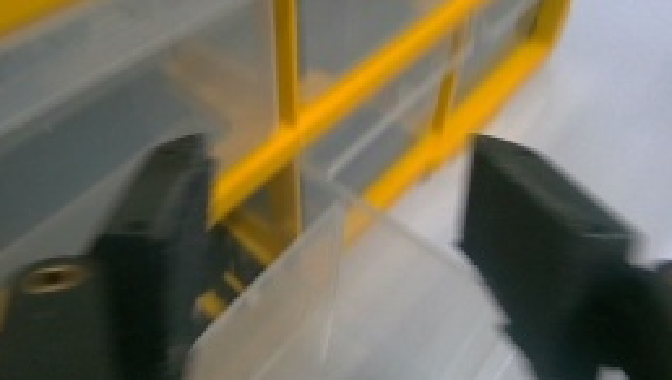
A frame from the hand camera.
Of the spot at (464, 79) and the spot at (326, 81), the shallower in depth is the spot at (326, 81).
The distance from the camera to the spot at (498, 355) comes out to 11.1 inches.
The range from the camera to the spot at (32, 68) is 4.0 inches.
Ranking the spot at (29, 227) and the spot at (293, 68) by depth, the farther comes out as the spot at (293, 68).
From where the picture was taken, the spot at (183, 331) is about 3.2 inches away.
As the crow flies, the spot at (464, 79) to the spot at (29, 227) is 10.3 inches.
